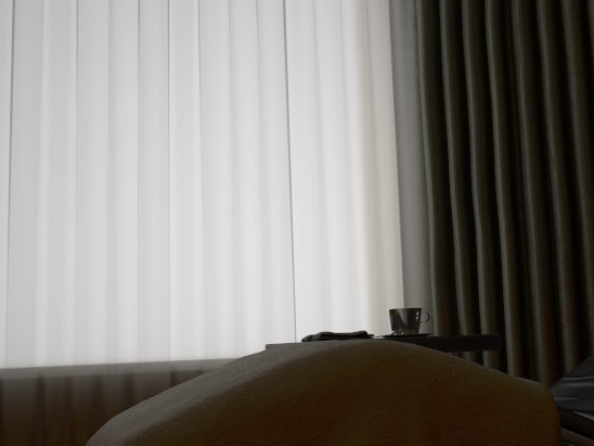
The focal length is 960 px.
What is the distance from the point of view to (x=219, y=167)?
356 centimetres

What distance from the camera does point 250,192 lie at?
11.8 ft

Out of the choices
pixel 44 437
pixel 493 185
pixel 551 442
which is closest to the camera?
pixel 551 442

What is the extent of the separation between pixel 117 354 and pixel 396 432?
1893 millimetres

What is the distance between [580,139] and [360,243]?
2.98ft

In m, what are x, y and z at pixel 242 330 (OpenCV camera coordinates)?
(-0.19, 0.39, 3.47)

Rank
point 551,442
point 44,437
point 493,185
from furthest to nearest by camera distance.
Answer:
1. point 493,185
2. point 44,437
3. point 551,442

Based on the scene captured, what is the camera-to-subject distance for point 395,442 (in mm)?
1638

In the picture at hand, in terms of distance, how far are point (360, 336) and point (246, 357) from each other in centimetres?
65

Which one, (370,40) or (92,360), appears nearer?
(92,360)

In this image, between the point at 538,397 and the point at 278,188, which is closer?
the point at 538,397

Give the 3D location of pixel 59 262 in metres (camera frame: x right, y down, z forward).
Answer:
(-0.82, 0.13, 3.36)

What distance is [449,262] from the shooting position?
361cm

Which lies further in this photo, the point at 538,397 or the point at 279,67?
the point at 279,67

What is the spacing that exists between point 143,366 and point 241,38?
1271 mm

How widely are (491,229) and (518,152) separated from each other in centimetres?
31

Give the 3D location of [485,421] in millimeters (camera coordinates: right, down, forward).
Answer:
(337, 355, 1700)

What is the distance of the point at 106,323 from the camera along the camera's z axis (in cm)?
337

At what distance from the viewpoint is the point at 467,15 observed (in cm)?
359

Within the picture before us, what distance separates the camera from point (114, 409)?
10.9 feet

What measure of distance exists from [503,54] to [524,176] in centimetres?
47

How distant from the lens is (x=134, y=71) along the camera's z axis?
354 cm

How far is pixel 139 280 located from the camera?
11.2 feet
